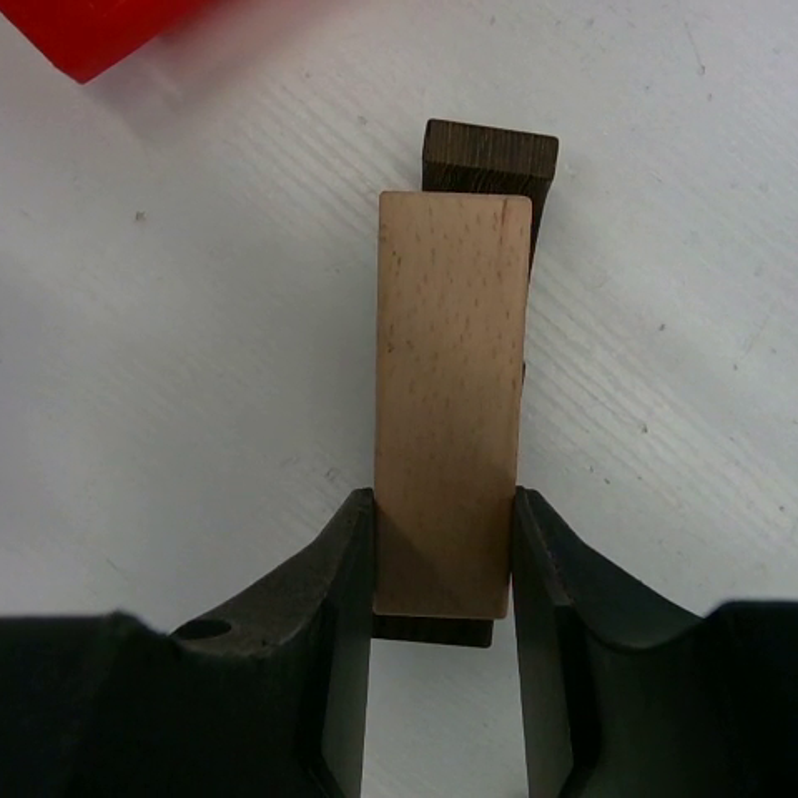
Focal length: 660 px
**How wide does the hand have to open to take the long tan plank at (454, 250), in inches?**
Maybe 1.2 in.

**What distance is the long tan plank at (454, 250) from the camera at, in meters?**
That's 0.134 m.

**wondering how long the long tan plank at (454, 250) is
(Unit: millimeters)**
close to 91 mm

